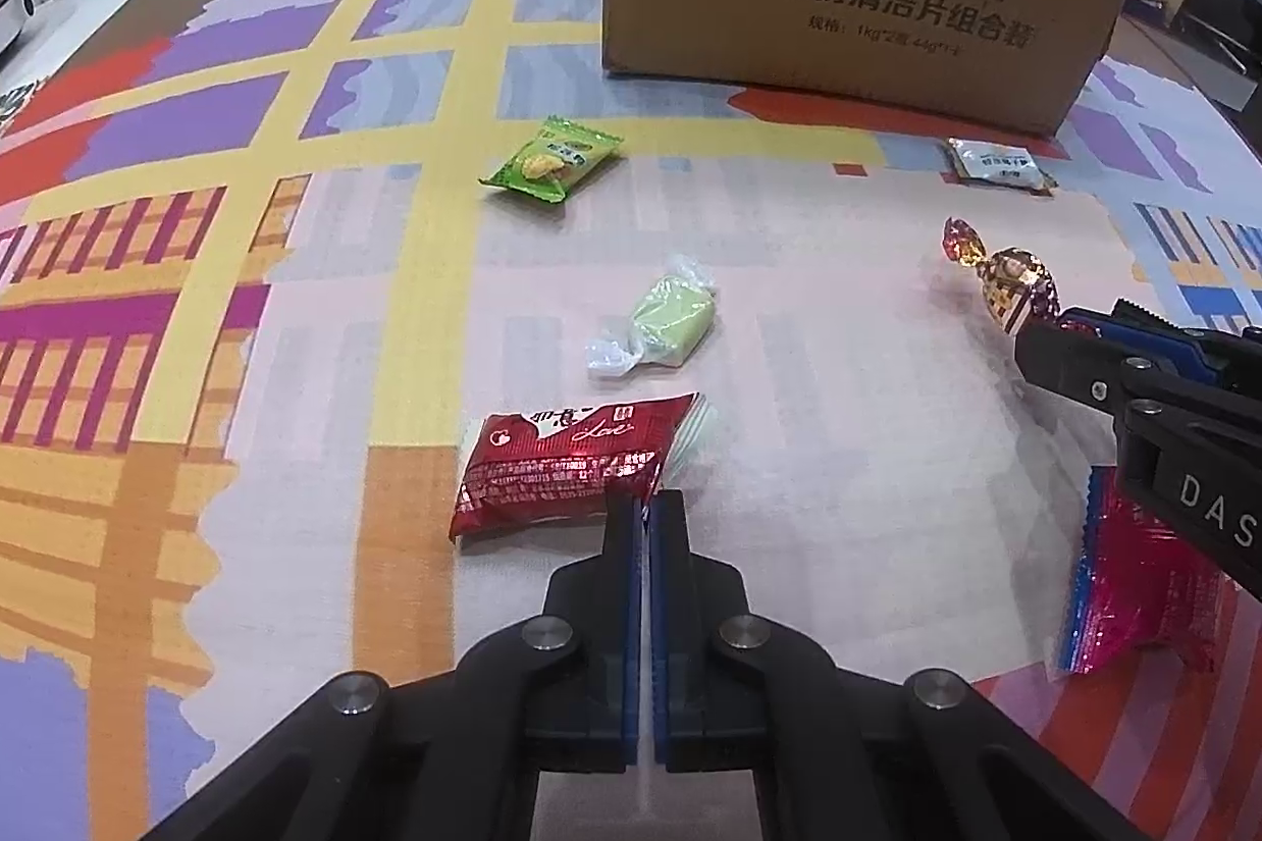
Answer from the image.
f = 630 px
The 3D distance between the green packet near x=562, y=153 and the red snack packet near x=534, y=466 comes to 0.12 meters.
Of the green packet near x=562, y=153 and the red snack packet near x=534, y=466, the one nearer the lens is the red snack packet.
